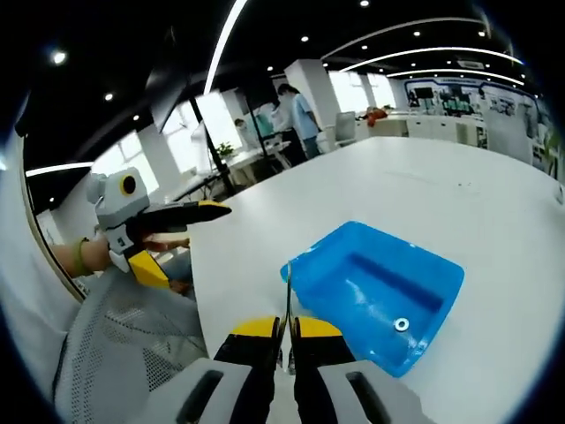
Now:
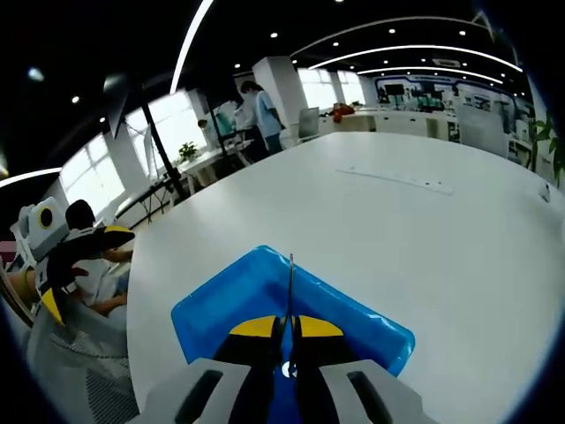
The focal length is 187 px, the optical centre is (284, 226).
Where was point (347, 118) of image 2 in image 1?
[380, 122]
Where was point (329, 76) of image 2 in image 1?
[360, 79]
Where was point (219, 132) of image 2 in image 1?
[259, 133]
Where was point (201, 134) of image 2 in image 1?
[237, 135]
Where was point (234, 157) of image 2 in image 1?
[273, 158]
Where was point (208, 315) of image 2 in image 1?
[305, 277]
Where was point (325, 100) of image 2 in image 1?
[356, 103]
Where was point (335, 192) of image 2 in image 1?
[387, 189]
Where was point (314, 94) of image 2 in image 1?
[346, 97]
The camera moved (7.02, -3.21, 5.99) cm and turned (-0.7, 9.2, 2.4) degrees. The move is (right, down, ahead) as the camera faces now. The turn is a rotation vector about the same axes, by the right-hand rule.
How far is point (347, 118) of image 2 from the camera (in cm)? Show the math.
Same point in image 1: (380, 122)
Lens distortion: too large to triangulate
Depth: about 234.0 cm
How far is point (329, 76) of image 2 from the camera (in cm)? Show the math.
Same point in image 1: (360, 79)
Lens distortion: too large to triangulate
Depth: about 411.8 cm
